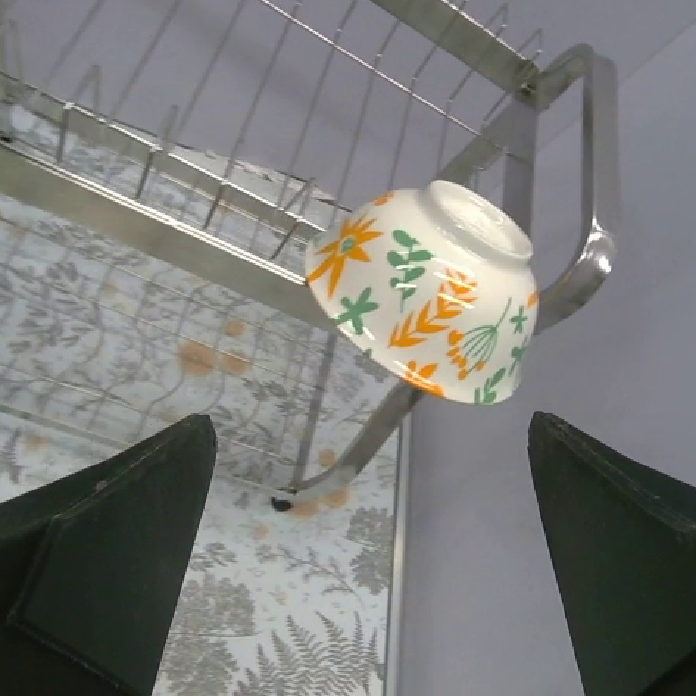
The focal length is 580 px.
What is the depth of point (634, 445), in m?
0.44
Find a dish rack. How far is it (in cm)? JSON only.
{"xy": [131, 297], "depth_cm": 58.4}
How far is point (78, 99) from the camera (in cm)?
63.5
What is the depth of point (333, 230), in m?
0.26
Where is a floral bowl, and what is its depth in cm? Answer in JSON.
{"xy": [423, 277], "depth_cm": 22.8}
